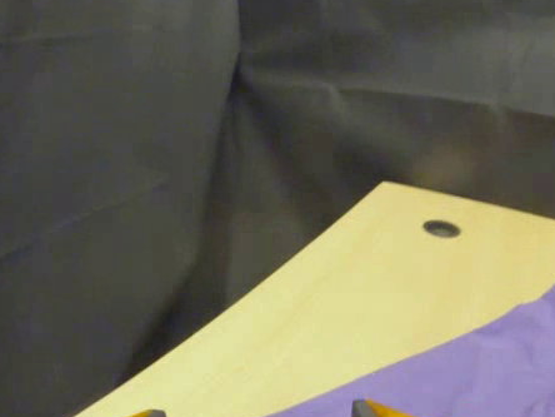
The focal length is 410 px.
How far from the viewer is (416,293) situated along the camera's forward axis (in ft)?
1.245

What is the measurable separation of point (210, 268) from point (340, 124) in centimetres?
55.3

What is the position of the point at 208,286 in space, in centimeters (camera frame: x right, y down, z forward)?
(-19.1, 24.3, 107.4)

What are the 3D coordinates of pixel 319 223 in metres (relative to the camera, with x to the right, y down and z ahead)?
(0.111, 0.044, 1.051)

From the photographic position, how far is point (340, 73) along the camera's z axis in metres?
0.867

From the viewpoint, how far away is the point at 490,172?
2.408 feet

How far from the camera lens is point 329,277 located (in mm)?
414

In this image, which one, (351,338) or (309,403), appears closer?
(309,403)

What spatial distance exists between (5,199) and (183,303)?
1.881 feet

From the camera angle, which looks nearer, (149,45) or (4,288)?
(4,288)

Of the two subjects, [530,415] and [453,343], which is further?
[453,343]

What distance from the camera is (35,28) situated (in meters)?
0.526

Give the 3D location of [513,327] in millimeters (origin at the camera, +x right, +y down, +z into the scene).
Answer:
(229, 124, 321)

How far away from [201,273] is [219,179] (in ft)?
0.951

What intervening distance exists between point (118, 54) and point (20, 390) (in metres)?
0.781

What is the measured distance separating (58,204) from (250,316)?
491 millimetres

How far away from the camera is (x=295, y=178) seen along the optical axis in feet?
3.446

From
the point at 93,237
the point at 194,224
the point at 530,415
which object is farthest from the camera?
the point at 194,224

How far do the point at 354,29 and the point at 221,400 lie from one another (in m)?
0.848

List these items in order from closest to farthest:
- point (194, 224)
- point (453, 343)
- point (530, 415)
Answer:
point (530, 415) → point (453, 343) → point (194, 224)

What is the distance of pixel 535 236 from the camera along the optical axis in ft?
1.630

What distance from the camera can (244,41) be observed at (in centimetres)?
98.8

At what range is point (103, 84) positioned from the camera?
679 mm
